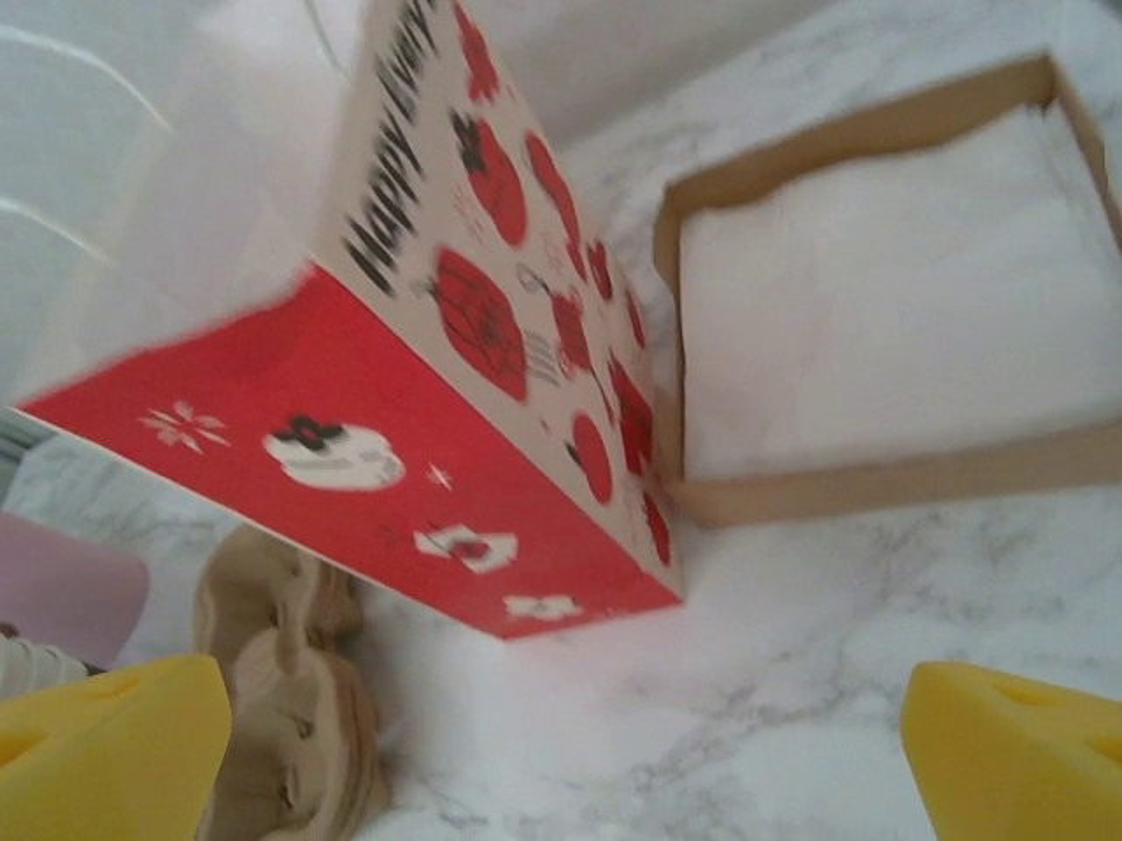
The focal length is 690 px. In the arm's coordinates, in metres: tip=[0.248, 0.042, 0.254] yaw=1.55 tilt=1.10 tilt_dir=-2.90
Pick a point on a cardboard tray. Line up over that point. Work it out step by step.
Cardboard tray: pixel (1080, 456)
Spot straight below the gripper: (854, 830)
Offset right in the image ≈ 0.116 m
Offset up in the image ≈ 0.117 m
Image right, in the arm's axes = (cos(yaw), sin(yaw)) = (cos(1.55), sin(1.55)) = (0.021, 1.000)
Image up, in the arm's axes = (-sin(yaw), cos(yaw)) = (-1.000, 0.021)
Move = offset right · image right + offset up · image up = 0.116 · (0.021, 1.000) + 0.117 · (-1.000, 0.021) = (-0.115, 0.118) m
New position = tip + move = (0.248, 0.042) + (-0.115, 0.118) = (0.133, 0.160) m
Length of the move = √((-0.115)² + 0.118²) = 0.165 m
Lined up to begin with (within 0.02 m)? 0.165 ≥ 0.02, so no
